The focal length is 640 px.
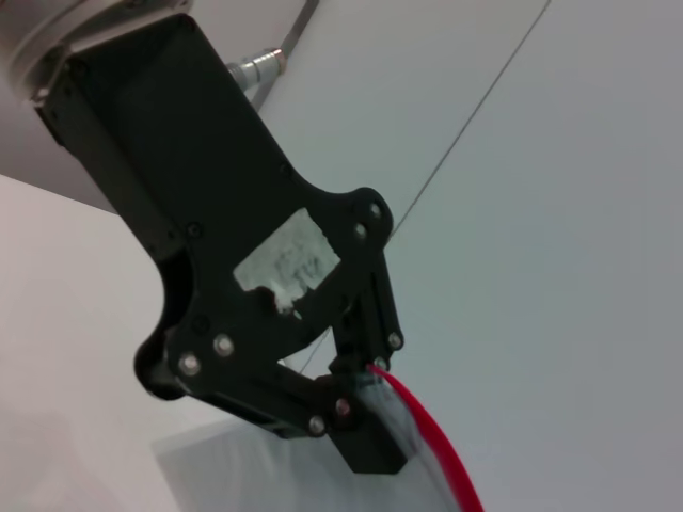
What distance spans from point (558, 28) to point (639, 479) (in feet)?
1.072

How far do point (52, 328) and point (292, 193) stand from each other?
15.38 inches

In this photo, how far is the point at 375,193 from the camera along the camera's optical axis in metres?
0.179

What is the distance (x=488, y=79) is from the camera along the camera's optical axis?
1.775 ft

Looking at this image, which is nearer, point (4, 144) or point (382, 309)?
point (382, 309)

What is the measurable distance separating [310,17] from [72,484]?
0.640 m

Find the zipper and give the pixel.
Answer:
(438,454)

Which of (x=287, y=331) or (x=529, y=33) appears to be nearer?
(x=287, y=331)

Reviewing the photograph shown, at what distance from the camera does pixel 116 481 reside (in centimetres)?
40.4

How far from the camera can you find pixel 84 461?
1.324 ft

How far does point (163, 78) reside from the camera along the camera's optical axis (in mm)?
151

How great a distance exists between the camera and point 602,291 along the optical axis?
16.21 inches

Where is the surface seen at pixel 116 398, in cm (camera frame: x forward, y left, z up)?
(46.1, 16.4, -10.0)

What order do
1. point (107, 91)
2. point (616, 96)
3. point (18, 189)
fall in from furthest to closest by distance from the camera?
point (18, 189) → point (616, 96) → point (107, 91)

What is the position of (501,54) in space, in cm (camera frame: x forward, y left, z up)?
(53.7, -12.6, 16.7)

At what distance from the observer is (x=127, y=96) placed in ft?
0.478

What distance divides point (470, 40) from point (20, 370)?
443 mm

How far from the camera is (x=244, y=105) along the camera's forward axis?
6.34 inches
